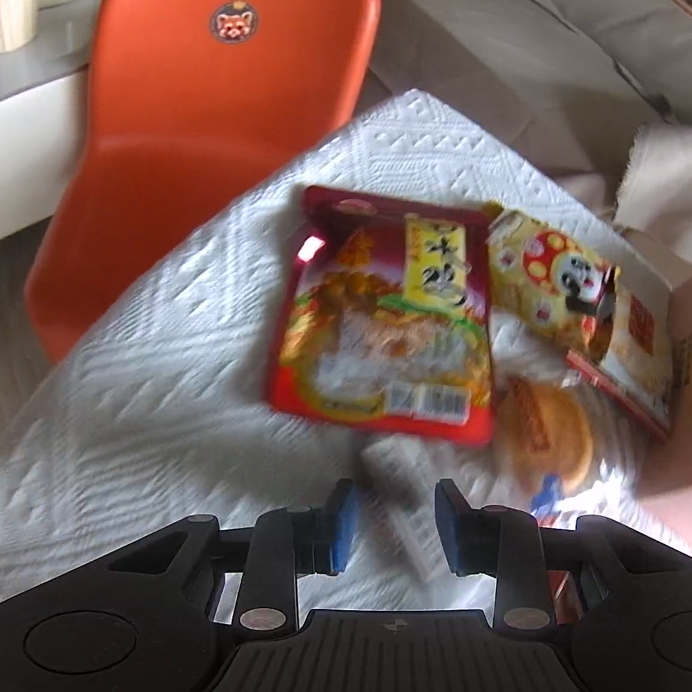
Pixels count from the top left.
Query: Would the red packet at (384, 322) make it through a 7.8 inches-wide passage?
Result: yes
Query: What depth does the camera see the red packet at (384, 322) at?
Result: 19.6 centimeters
